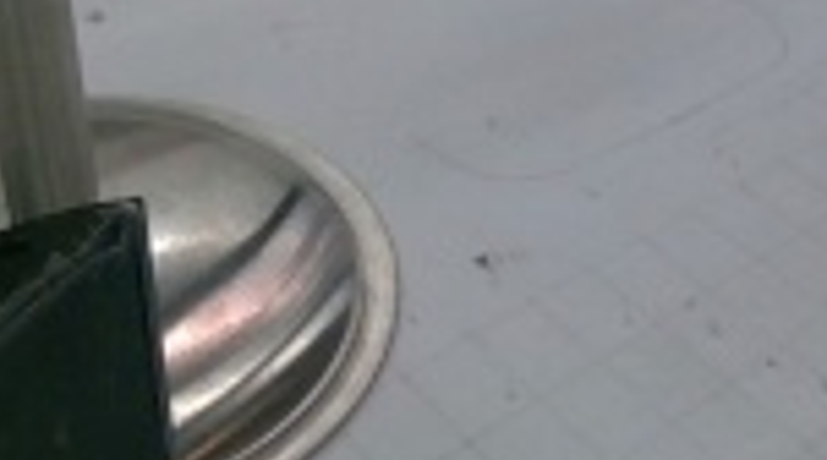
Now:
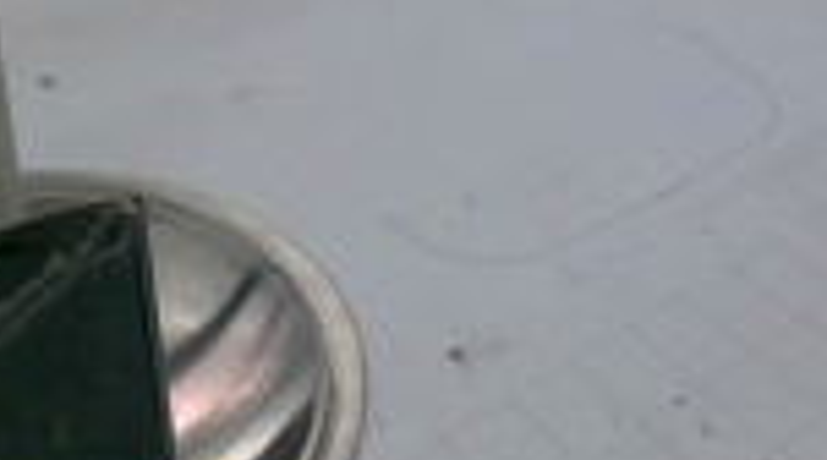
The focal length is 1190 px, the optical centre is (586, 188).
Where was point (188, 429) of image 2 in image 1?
[241, 324]
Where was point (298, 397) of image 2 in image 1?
[337, 298]
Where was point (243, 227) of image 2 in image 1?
[283, 146]
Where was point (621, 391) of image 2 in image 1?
[636, 294]
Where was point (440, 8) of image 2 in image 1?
out of view
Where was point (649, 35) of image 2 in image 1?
out of view
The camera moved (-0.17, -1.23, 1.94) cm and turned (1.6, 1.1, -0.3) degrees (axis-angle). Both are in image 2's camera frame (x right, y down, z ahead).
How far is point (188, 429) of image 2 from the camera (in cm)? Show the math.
Same point in image 1: (241, 324)
Lens distortion: small
Without the rotation = (241, 324) rotated by (-1.6, -1.1, 0.3) degrees = (214, 357)
Shift in y = 357 - 429 = -72 px
Pixels from centre = 357 - 188 = 169 px
Depth = (focal length · move down - pixels from centre · move ahead) / shift = (1190 · (-1.23) - 169 · 1.94) / (-72) = (-1463.7 - 327.86) / (-72) = -1791.56 / (-72) = 24.9 cm
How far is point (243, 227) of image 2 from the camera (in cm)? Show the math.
Same point in image 1: (283, 146)
Lens distortion: small
Without the rotation = (283, 146) rotated by (-1.6, -1.1, 0.3) degrees = (259, 177)
Shift in y = 177 - 227 = -50 px
Pixels from centre = 177 - 188 = -11 px
Depth = (focal length · move down - pixels from centre · move ahead) / shift = (1190 · (-1.23) - (-11) · 1.94) / (-50) = (-1463.7 - (-21.34)) / (-50) = -1442.36 / (-50) = 28.8 cm
